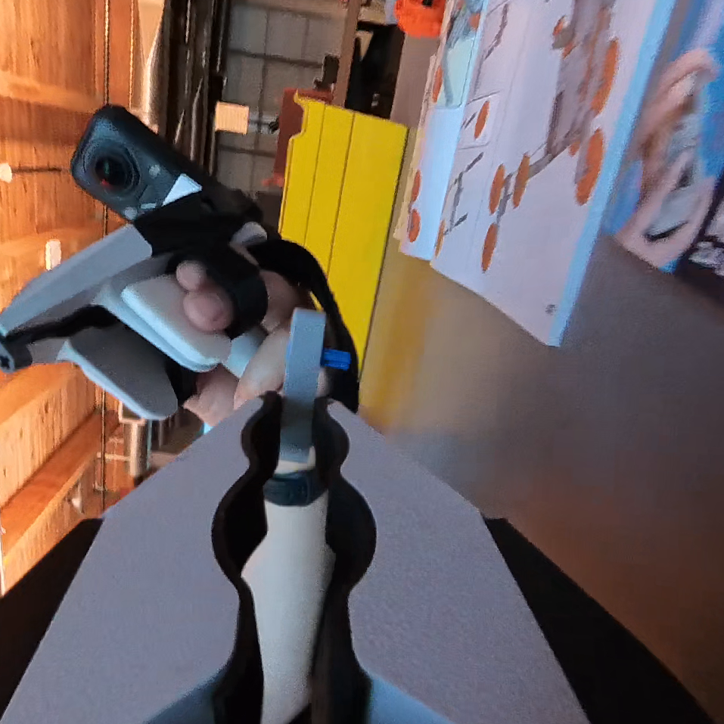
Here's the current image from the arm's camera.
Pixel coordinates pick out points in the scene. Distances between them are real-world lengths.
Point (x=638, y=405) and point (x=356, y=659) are 78 mm apart.
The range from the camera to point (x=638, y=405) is 120 mm.
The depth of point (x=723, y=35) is 113 mm.
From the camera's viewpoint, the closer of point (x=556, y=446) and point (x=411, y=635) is point (x=411, y=635).
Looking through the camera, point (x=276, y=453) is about 130 mm away.
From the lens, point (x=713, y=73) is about 113 mm away.
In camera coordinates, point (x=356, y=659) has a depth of 68 mm.
